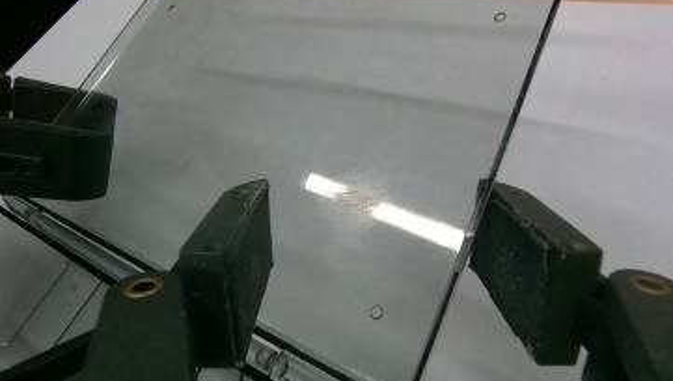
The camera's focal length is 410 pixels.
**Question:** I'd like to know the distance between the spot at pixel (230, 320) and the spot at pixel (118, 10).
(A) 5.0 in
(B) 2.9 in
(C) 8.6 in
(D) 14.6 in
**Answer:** (D)

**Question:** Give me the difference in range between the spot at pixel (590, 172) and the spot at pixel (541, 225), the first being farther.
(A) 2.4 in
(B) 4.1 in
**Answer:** (A)

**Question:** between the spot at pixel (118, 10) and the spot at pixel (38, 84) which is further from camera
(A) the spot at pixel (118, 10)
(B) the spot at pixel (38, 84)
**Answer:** (A)

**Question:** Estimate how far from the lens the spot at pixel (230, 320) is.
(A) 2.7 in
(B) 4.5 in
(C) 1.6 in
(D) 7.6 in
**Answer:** (A)

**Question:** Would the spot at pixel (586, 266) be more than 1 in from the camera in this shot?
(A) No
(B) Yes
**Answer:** (B)

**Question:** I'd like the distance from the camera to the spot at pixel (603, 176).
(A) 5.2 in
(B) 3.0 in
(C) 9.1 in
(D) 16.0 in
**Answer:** (A)

